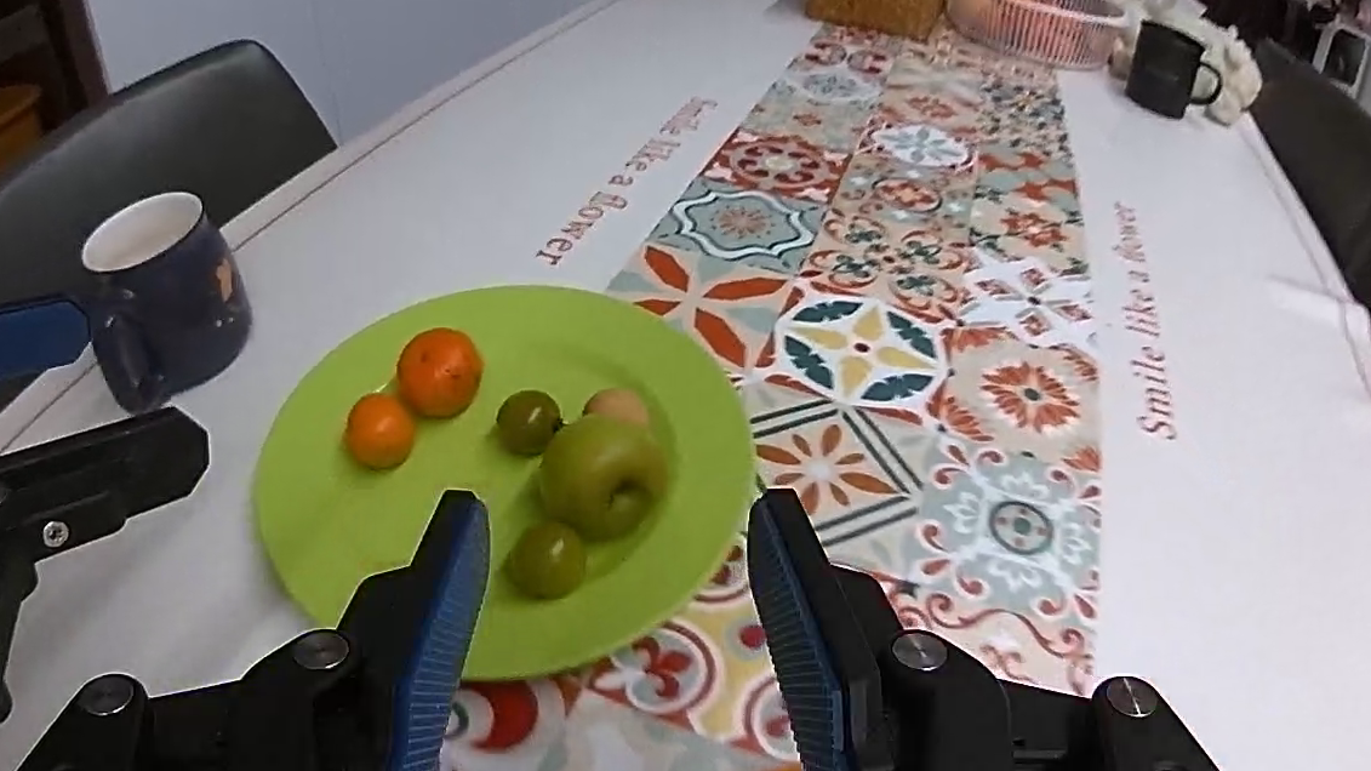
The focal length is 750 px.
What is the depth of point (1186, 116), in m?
0.68
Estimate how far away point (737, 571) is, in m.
0.29
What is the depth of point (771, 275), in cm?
44.0
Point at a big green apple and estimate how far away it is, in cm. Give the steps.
Location: (603, 475)
Opposite edges: (570, 527), (632, 422)
Span in the image = sqrt((632 - 570)^2 + (527 - 422)^2) = 122 px
Real span: about 4.6 cm
Distance = focal length * real span / span in the image = 750 * 4.6 / 122 = 28.3 cm
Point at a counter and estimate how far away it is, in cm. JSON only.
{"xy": [1251, 445], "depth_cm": 31.0}
